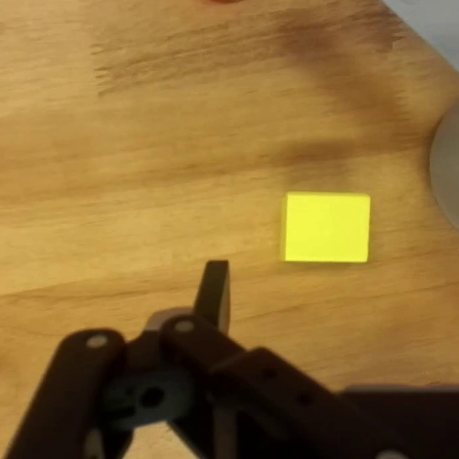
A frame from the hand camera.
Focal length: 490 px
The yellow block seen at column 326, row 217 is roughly 3.5 centimetres across.
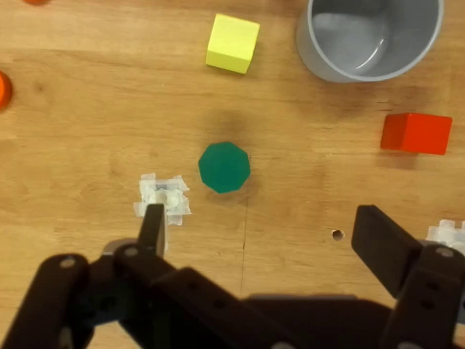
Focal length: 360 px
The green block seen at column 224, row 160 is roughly 3.7 centimetres across.
